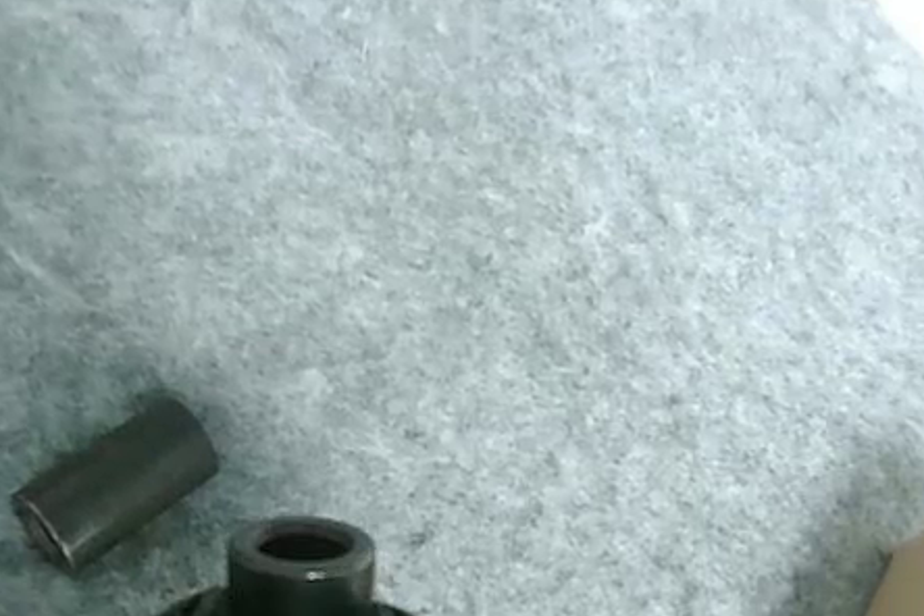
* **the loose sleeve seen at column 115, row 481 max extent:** 36 millimeters
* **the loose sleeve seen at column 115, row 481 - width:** 17 millimeters
